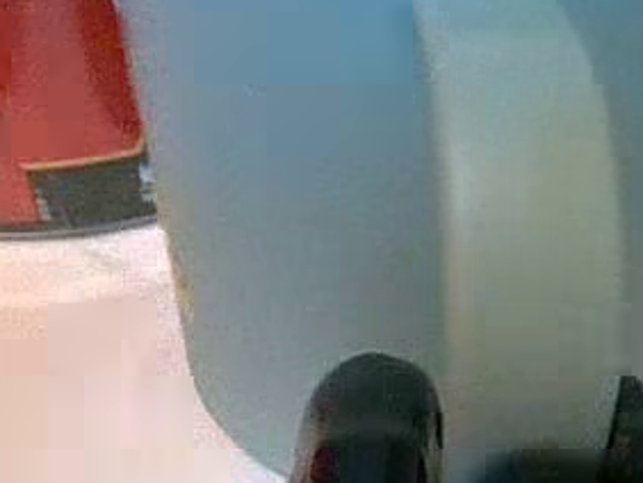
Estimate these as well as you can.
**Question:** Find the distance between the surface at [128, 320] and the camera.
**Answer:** 16.7 centimetres

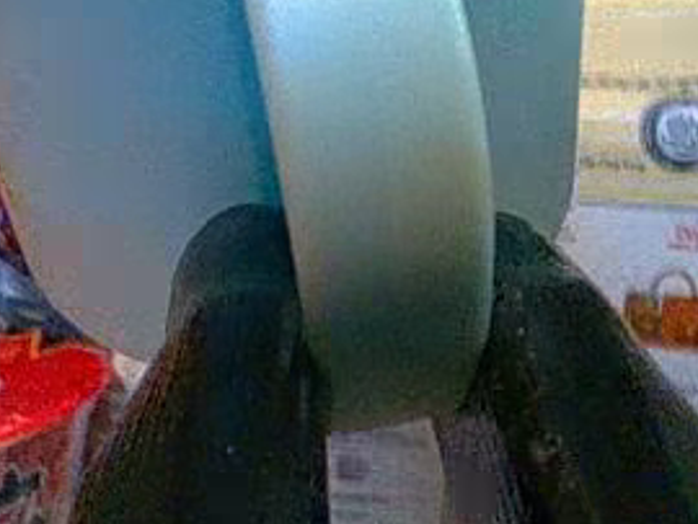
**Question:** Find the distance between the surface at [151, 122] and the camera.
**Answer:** 10.2 centimetres

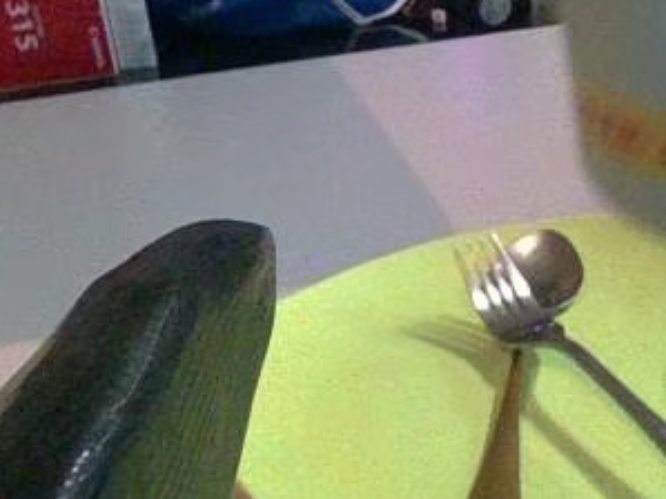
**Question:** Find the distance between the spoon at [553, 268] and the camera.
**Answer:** 38.0 centimetres

